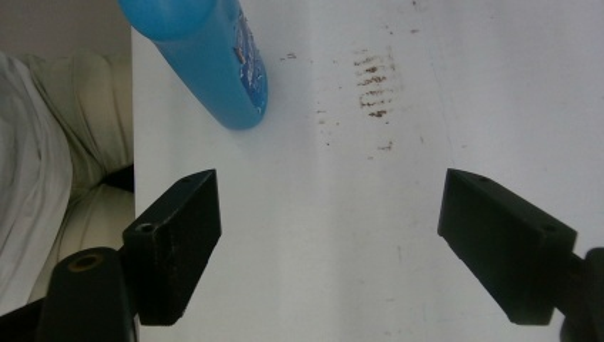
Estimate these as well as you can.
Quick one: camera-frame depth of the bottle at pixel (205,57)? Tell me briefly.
Looks like 17.3 centimeters.

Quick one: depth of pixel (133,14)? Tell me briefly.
Looks like 14.4 centimeters.

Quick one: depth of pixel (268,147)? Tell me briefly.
Looks like 29.5 centimeters.

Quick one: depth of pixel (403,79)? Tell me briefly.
Looks like 30.1 centimeters.

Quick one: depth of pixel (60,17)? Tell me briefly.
Looks like 108.0 centimeters.

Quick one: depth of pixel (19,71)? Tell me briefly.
Looks like 41.9 centimeters.

